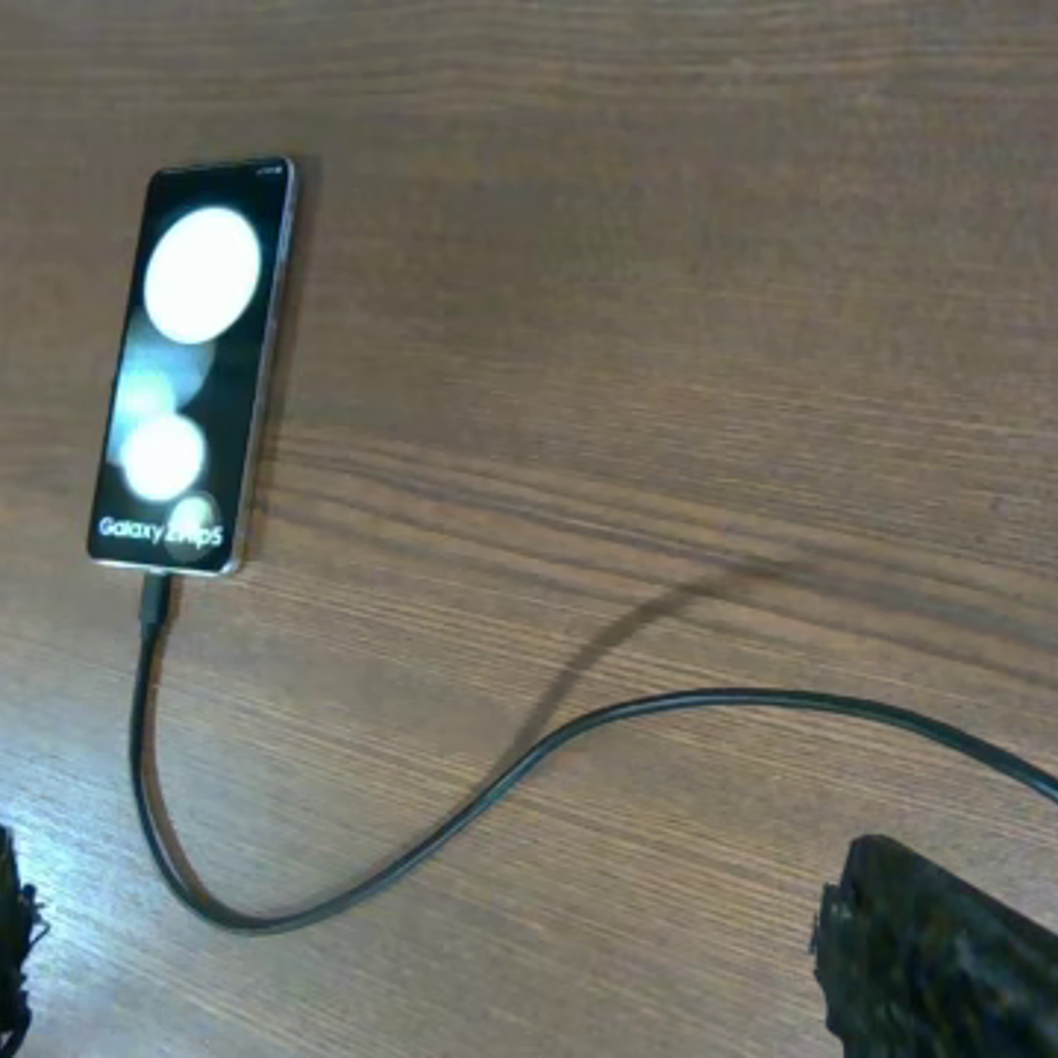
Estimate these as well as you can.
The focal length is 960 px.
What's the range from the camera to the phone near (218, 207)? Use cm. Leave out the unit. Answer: 38.4
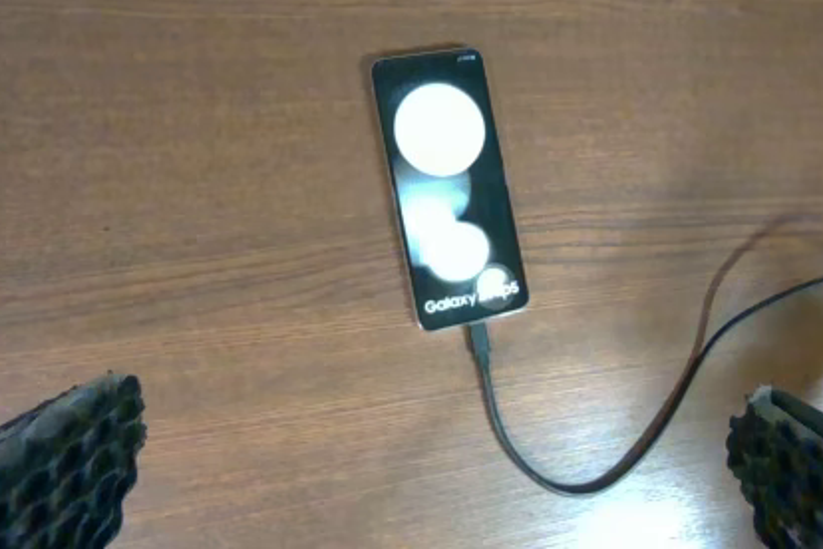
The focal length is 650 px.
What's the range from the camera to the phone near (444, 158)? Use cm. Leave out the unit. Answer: 39.5
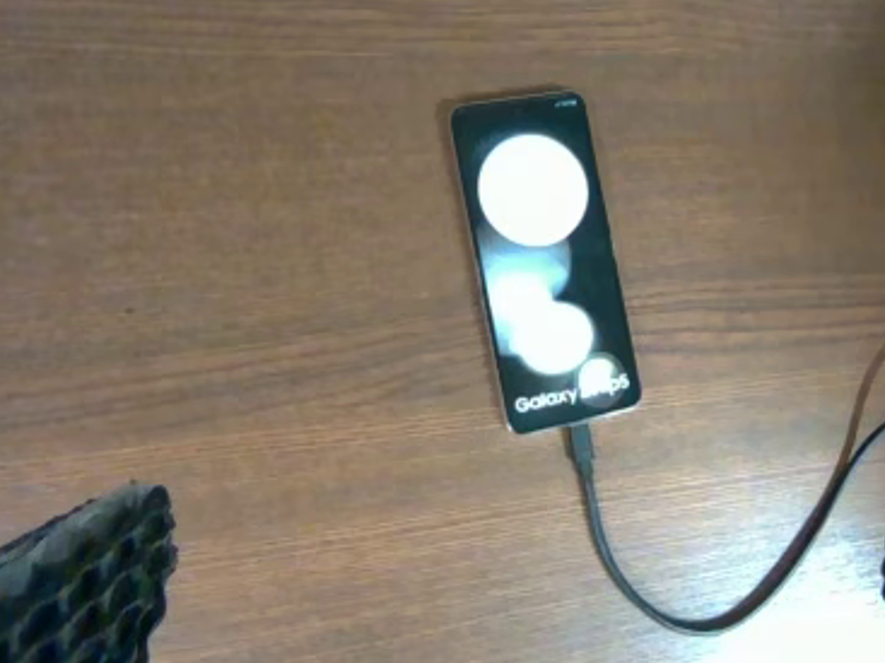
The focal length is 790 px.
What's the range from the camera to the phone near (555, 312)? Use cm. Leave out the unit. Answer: 39.4
